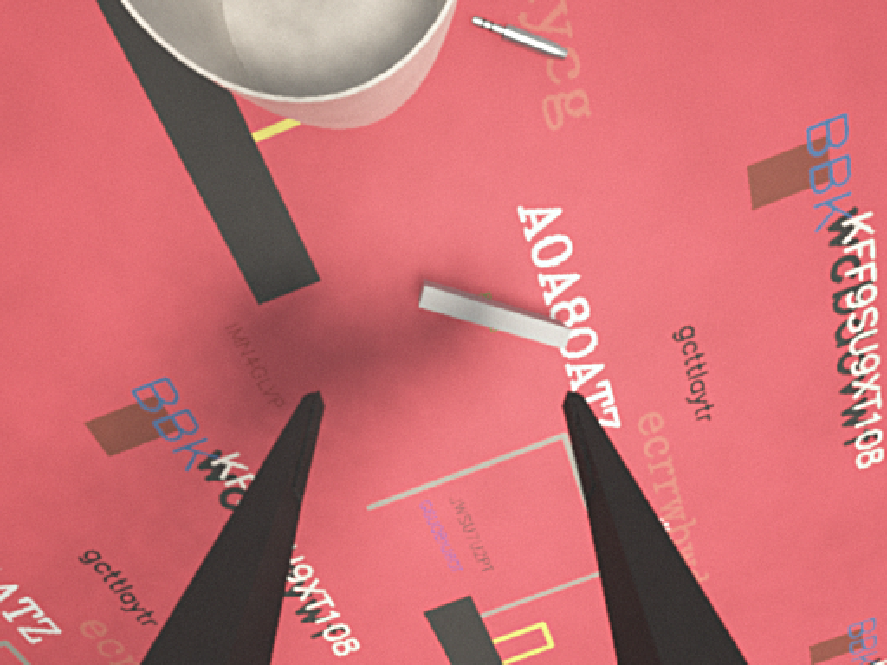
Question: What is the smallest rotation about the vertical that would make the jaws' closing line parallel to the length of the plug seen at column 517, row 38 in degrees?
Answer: 17 deg

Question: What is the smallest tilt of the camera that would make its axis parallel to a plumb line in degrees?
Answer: 18 deg

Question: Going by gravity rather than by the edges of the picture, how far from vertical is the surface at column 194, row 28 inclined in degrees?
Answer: 3 deg

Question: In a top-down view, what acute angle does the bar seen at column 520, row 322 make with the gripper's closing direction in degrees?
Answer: 18 deg

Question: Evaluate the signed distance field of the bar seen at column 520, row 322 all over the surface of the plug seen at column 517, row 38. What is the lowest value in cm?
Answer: 10.7 centimeters

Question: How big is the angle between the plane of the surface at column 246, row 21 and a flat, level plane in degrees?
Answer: 0 deg

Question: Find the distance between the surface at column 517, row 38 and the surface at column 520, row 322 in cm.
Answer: 12.0 centimeters

